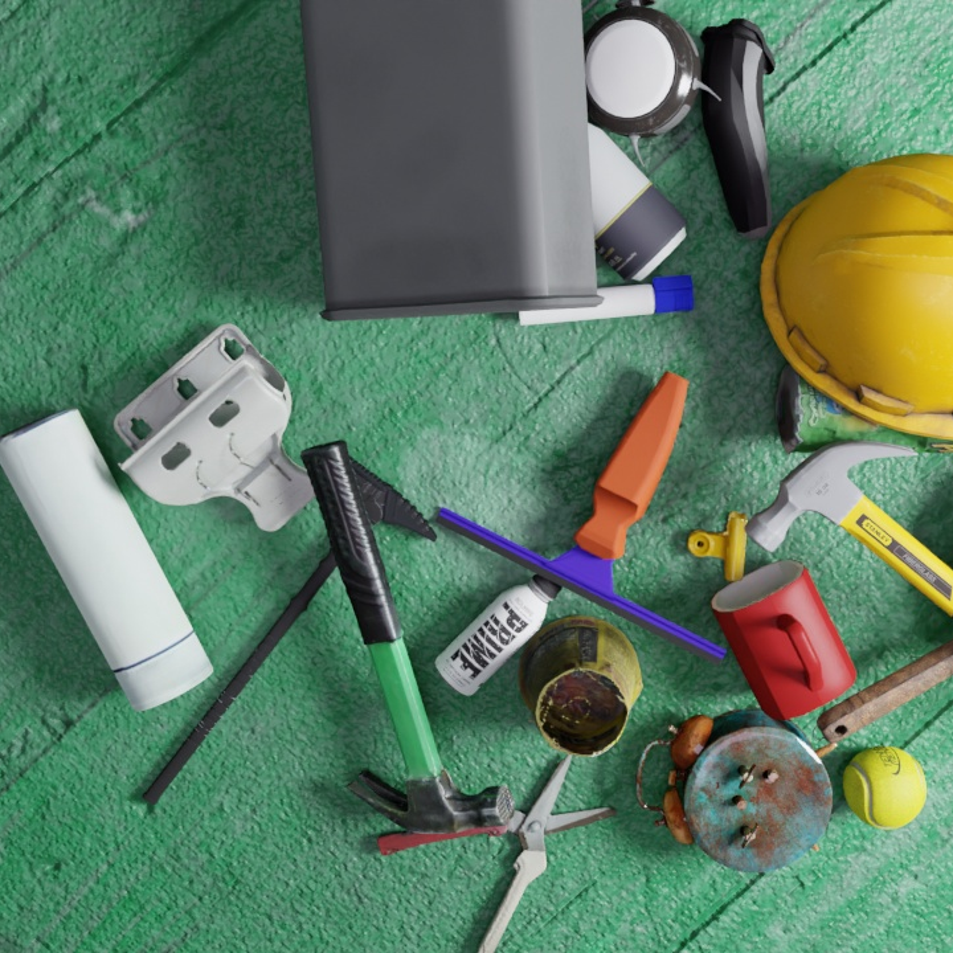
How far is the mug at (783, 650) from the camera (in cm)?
93.7
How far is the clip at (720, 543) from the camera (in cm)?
97.3
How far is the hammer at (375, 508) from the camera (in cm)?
96.6
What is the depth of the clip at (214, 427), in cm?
90.8
